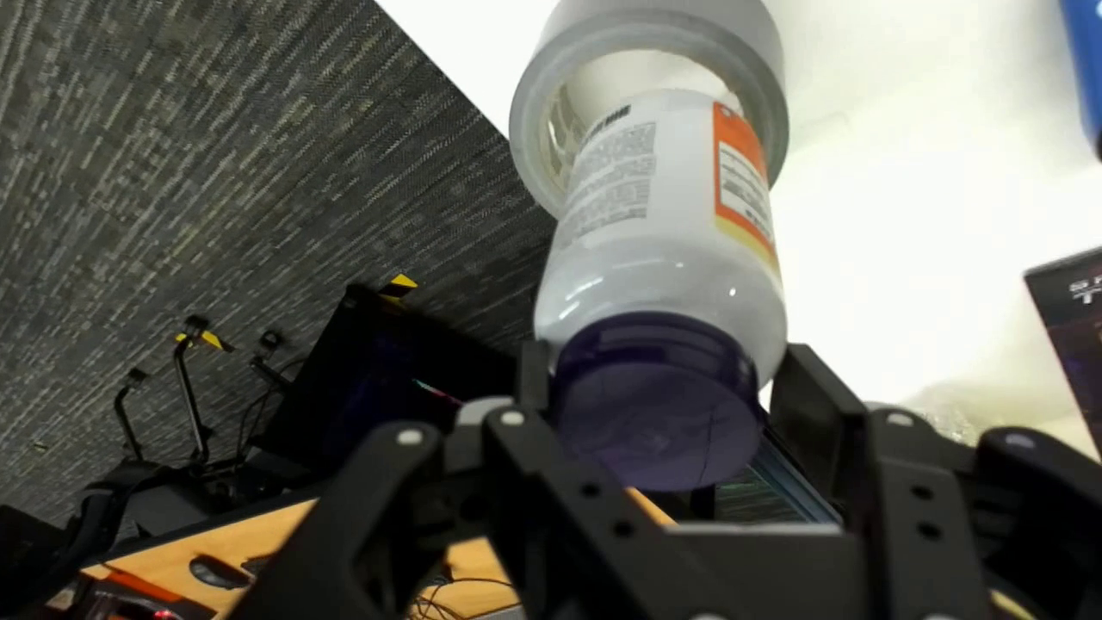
left or right: which way should the grey masking tape move to be centred horizontally in the shot? Answer in JSON. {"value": "left"}
Where is the white bottle vertically in the frame compared to the purple cap at pixel x=656, y=410, up or down? Answer in JSON. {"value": "up"}
quick one: in the image, would the grey masking tape go down or up to get to the purple cap at pixel x=656, y=410? Answer in JSON. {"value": "down"}
From the camera's viewpoint, does the grey masking tape sit closer or farther than the purple cap at pixel x=656, y=410? Answer in JSON. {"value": "farther"}
Is the white bottle wider than what fits between fingers that open to 9 cm? Answer in JSON. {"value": false}
